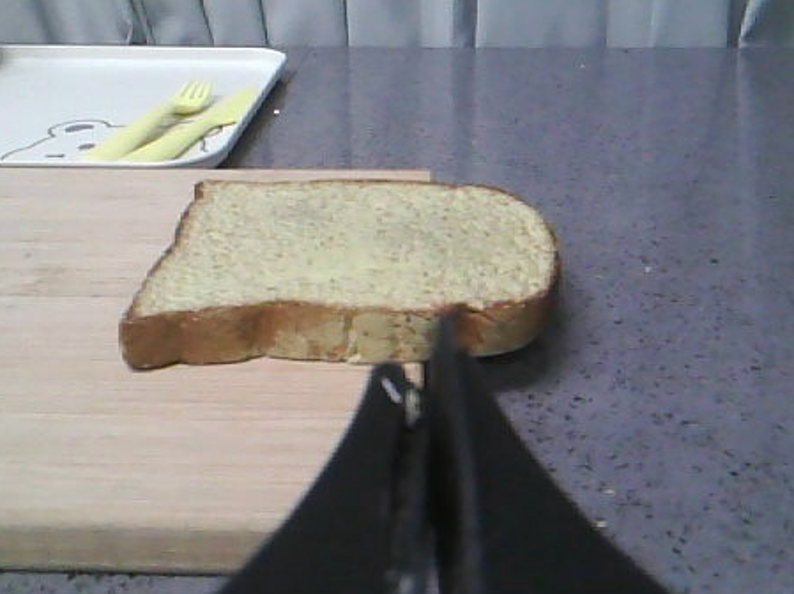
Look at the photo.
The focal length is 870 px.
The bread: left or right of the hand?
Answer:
Left
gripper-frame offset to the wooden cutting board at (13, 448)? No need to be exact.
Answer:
Left by 0.11 meters, down by 0.08 meters and forward by 0.10 meters
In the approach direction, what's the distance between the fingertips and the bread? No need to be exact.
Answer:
0.17 meters
